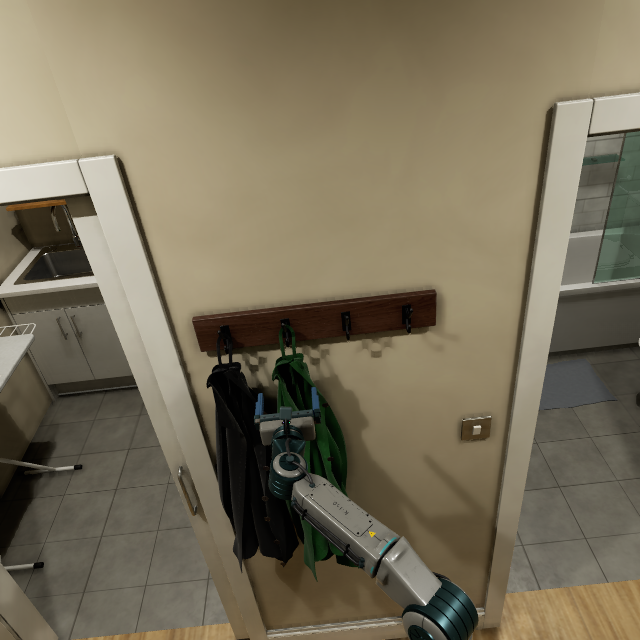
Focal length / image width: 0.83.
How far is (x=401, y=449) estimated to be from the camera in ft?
5.375

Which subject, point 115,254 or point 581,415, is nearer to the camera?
point 115,254

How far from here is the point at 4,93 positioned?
3.353 feet

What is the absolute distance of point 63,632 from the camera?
243.0cm

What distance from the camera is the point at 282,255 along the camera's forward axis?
124.6 centimetres

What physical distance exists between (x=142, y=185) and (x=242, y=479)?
803 mm

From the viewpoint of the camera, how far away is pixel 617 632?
7.224 feet

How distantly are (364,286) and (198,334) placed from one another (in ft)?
1.400

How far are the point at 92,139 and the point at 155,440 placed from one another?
260.1 centimetres

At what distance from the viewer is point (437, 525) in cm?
186.5

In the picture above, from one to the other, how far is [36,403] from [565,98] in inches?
141.16

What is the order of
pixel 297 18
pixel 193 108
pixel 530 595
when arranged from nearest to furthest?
pixel 297 18 → pixel 193 108 → pixel 530 595

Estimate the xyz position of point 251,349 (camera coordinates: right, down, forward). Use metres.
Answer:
(-0.177, 0.076, 1.394)

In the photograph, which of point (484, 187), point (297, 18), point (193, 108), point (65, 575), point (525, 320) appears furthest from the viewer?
point (65, 575)

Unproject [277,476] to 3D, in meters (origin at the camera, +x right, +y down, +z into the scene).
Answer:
(-0.078, 0.286, 0.987)

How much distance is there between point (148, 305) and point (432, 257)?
0.683 meters

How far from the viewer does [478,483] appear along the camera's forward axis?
1.749 metres

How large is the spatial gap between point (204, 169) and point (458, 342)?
76.9cm

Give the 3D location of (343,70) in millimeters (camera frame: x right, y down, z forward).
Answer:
(45, -477, 1031)

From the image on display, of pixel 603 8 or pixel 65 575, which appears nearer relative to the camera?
pixel 603 8

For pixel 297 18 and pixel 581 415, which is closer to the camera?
pixel 297 18

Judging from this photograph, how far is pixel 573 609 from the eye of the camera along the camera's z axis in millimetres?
2292

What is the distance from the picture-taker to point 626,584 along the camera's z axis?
2355 mm
